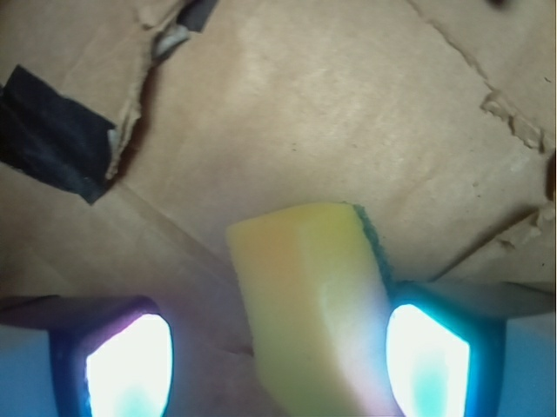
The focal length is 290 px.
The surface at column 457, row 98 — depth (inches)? ~2.9 inches
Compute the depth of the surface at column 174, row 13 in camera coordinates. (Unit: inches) ~2.8 inches
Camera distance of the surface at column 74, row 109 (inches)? ~3.2 inches
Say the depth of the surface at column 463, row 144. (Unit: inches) ~3.0 inches
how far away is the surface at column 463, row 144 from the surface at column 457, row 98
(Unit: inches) ~0.5 inches
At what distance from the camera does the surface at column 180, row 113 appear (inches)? ~3.2 inches
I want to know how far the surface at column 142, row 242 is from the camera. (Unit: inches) ~3.5 inches
